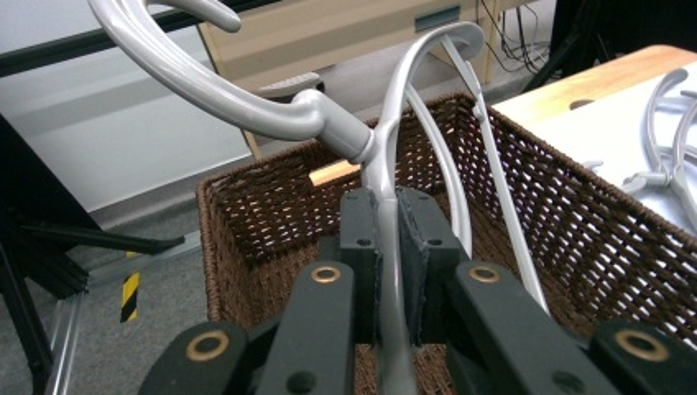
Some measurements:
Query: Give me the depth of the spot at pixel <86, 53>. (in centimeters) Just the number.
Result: 81.3
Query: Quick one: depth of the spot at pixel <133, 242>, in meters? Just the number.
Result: 1.128
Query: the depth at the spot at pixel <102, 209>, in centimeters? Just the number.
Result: 132.4
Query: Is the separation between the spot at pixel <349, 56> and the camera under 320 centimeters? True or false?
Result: true
